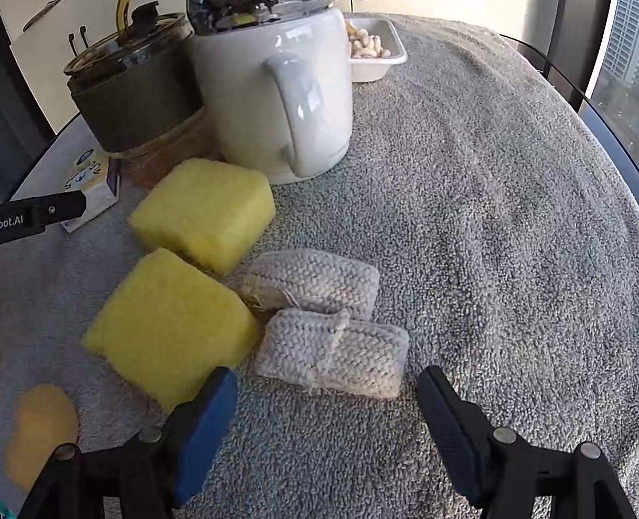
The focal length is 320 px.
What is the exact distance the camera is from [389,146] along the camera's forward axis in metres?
0.202

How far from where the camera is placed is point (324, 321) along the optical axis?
0.371ft

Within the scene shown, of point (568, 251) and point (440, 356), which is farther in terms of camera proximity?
point (568, 251)

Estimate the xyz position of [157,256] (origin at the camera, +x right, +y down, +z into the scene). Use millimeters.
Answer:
(-74, -3, 135)

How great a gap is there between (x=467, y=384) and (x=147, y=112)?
0.213 metres

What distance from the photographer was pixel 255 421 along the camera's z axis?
0.113 m

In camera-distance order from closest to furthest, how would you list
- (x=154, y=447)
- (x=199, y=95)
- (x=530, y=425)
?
(x=154, y=447) → (x=530, y=425) → (x=199, y=95)

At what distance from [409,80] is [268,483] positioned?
322 mm

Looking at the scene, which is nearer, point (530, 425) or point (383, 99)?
point (530, 425)

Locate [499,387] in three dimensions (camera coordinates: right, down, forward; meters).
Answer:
(0.074, 0.051, 0.110)

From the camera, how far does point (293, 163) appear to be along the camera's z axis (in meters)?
0.144

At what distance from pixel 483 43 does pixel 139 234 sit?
50.9 cm

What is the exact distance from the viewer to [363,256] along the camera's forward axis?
0.501 feet

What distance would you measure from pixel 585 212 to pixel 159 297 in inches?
9.81

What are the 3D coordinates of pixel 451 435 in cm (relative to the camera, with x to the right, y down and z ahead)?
(3.8, 4.9, 7.6)

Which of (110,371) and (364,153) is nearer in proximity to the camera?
(110,371)

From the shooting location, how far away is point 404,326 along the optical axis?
0.430 ft

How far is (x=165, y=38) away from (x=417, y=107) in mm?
191

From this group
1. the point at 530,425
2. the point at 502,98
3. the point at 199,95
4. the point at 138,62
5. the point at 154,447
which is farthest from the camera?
the point at 502,98

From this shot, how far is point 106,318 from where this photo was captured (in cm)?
12.0

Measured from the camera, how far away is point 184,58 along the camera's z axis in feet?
0.487

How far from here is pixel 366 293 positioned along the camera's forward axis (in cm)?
12.1

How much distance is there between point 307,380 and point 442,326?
0.063 m
